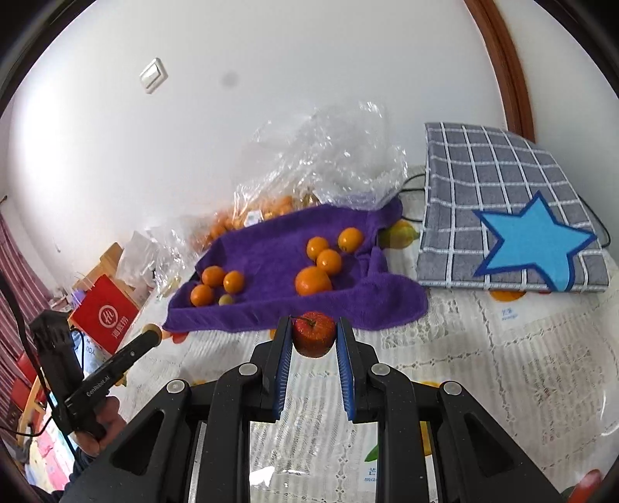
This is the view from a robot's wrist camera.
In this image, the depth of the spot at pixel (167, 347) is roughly 0.324 m.
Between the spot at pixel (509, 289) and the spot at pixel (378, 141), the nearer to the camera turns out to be the spot at pixel (509, 289).
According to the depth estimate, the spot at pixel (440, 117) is 0.400 m from the camera.
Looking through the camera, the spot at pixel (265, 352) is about 0.090 m away.
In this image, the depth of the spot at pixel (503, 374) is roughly 0.128 m.
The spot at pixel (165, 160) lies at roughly 0.569 m from the camera.
